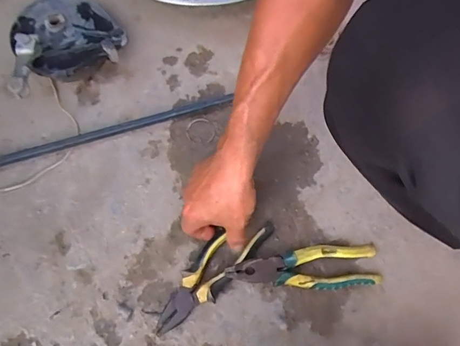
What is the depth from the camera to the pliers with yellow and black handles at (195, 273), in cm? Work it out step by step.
Edge pixels: (154, 330), (269, 221)
True size across the view ≈ 20.6 cm
Apparent size = √((269 − 154)² + (330 − 221)²) = 158 px
Focal length ≈ 390 px
Distance from the camera = focal length × true size / apparent size = 390 × 20.6 / 158 = 50.8 cm
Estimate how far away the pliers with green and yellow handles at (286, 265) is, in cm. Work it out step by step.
Edge pixels: (228, 277), (379, 275)
True size across the view ≈ 19.4 cm
Apparent size = √((379 − 228)² + (277 − 275)²) = 151 px
Distance from the camera = focal length × true size / apparent size = 390 × 19.4 / 151 = 50.1 cm
